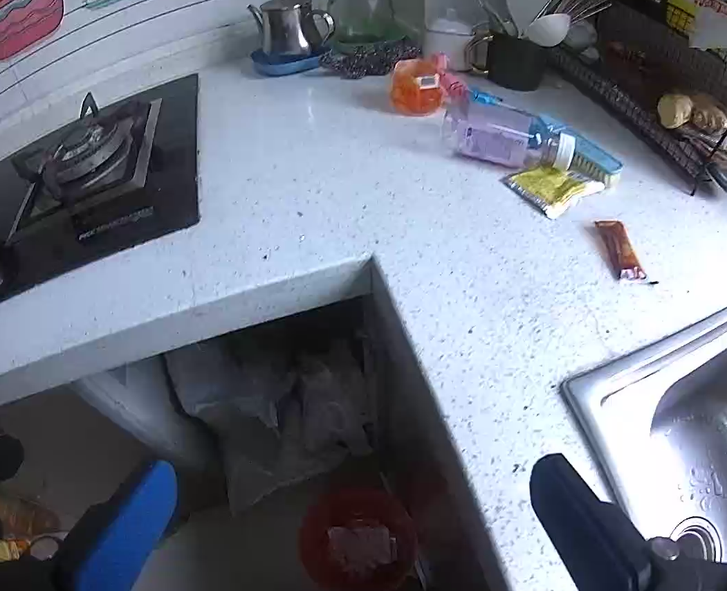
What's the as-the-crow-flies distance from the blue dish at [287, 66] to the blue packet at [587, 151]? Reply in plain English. The distance from the blue dish at [287, 66] to the blue packet at [587, 151] is 39.8 centimeters.
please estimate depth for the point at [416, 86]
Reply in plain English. The point at [416, 86] appears at a camera distance of 40.9 centimeters.
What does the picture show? It shows a kitchen counter with a gas stove, a sink and assorted small items, seen from above a robot gripper.
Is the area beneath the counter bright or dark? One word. Dark
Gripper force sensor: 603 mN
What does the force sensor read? The gripper force sensor reads 603 mN.
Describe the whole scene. A pale speckled kitchen counter turns a corner between a black gas stove on the left and a metal sink on the right. A metal pot, a clear bottle lying on its side, small packets and utensils sit on the counter. Below it is a shadowy space with whitish plastic bags and a round red container, and gripper fingers show at the bottom of the view.
